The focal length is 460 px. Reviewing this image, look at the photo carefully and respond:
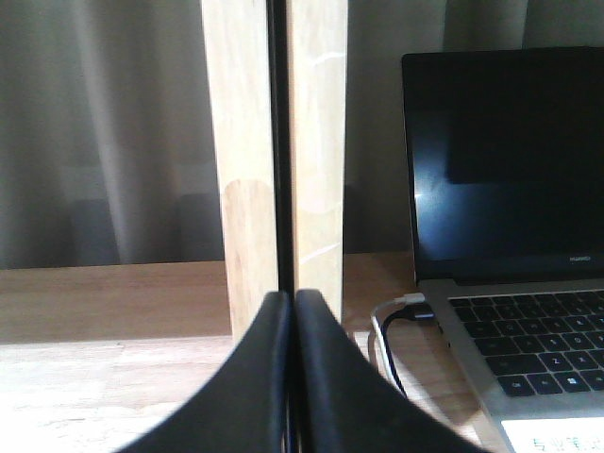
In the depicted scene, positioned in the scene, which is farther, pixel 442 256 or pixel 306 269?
pixel 442 256

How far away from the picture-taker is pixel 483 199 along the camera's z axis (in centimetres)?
44.1

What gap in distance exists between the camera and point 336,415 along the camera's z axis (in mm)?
67

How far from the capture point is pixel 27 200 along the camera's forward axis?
58.4cm

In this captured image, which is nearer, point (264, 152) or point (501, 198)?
point (264, 152)

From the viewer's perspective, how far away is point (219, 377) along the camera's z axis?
0.078 m

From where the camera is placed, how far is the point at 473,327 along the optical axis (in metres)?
0.369

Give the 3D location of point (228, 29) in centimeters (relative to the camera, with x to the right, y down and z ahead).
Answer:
(-2.0, -5.7, 15.1)

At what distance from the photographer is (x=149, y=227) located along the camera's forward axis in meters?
0.591

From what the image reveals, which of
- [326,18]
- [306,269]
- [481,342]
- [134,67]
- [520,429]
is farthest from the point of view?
[134,67]

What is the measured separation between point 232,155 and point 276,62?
35 mm

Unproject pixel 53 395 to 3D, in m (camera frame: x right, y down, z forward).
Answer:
(-0.183, 0.147, 0.364)

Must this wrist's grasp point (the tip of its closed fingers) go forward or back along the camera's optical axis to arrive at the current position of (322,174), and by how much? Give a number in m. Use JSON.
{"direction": "forward", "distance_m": 0.049}

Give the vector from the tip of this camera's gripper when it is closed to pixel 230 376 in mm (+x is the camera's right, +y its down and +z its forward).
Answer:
(-10, -2, -43)

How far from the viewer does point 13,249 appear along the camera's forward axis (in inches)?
23.74

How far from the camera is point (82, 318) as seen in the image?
454mm

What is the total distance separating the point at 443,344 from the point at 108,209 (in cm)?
41.9

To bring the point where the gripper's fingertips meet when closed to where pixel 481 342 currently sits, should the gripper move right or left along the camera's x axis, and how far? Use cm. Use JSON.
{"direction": "right", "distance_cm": 14.4}

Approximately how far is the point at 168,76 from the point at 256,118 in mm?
417

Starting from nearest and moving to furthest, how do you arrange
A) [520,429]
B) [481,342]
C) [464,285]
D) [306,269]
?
[306,269]
[520,429]
[481,342]
[464,285]

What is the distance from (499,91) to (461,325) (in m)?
0.231

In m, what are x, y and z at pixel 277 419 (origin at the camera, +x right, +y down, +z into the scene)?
(-0.002, 0.030, 0.066)

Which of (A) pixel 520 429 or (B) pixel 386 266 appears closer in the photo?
(A) pixel 520 429

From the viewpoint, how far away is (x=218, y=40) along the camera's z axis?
153 millimetres

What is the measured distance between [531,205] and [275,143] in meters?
0.363

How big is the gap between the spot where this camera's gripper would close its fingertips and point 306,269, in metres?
0.061

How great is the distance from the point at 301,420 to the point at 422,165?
0.374 metres
